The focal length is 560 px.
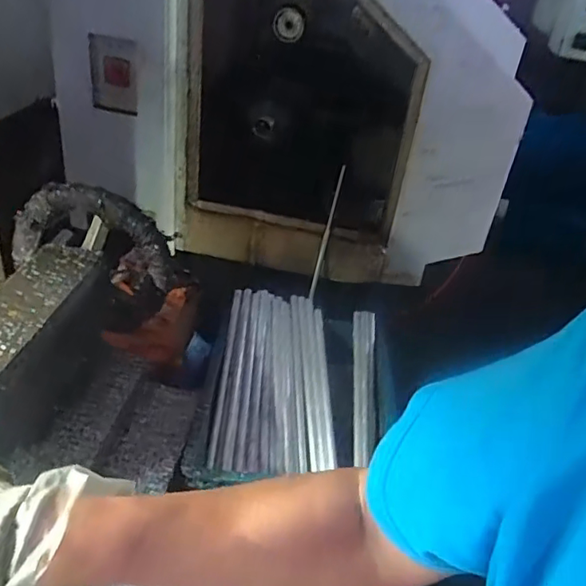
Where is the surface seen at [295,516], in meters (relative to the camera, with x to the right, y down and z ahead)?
(0.002, 0.138, 0.348)

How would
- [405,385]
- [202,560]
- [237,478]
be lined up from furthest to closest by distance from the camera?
1. [405,385]
2. [237,478]
3. [202,560]

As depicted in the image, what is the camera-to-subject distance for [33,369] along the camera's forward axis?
623mm

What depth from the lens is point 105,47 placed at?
1.37 meters

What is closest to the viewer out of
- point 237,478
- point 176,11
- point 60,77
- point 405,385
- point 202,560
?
point 202,560

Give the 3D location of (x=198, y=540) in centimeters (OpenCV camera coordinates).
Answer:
(-5.6, 14.7, 33.4)

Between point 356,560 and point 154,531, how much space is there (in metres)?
0.13

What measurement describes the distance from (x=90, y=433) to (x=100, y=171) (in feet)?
3.93

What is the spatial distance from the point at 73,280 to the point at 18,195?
1125 mm

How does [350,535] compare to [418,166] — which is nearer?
[350,535]

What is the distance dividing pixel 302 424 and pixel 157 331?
0.28 meters

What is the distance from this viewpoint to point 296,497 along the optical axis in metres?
0.36

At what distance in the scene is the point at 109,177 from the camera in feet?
5.47

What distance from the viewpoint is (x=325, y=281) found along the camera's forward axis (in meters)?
1.45

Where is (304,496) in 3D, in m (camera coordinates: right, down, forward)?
(0.007, 0.130, 0.361)

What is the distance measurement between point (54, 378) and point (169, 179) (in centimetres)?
89.5

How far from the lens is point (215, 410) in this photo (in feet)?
2.55

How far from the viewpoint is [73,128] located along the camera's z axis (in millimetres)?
1545

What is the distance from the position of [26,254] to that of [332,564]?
570 millimetres

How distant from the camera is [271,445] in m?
0.79

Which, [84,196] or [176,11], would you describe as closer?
[84,196]

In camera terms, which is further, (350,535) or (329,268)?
(329,268)

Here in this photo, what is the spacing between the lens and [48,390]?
62.2 cm
